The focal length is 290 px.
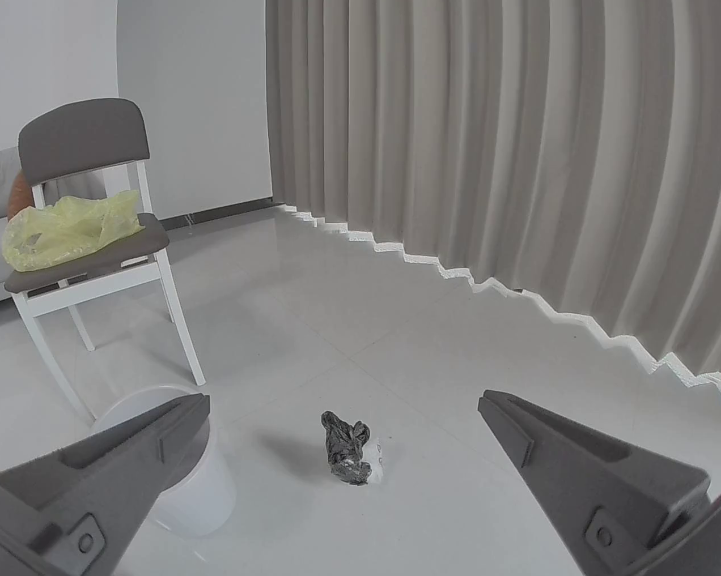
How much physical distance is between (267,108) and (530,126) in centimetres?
200.6

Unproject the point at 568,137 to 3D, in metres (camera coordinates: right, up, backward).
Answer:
(0.754, 0.513, -0.842)

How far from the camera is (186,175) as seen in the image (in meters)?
1.85

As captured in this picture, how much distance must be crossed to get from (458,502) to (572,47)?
134.5 cm

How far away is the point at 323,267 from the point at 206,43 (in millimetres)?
1879

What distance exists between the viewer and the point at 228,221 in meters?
2.14

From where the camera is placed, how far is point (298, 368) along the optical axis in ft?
2.79

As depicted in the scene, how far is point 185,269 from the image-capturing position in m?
1.39

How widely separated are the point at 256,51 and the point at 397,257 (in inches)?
77.57

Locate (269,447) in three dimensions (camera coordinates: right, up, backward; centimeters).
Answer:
(-20.4, -37.4, -62.5)

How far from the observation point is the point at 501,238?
47.12 inches

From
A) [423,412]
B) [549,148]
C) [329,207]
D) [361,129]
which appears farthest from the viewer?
[329,207]

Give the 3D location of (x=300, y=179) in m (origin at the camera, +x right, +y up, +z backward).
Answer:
(-0.444, 0.810, -2.072)

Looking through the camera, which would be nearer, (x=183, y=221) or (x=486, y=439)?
(x=486, y=439)

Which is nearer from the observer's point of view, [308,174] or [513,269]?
[513,269]

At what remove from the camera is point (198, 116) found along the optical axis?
67.79 inches

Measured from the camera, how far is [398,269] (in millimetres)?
1439

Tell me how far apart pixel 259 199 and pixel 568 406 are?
2.45 meters

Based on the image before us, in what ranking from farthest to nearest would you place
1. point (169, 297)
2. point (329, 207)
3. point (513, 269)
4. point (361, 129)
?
1. point (329, 207)
2. point (361, 129)
3. point (513, 269)
4. point (169, 297)

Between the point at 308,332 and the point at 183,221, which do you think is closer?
the point at 308,332

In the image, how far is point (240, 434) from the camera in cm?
64.6

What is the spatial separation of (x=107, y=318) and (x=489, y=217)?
1.64m

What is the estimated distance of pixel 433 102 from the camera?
1152 millimetres
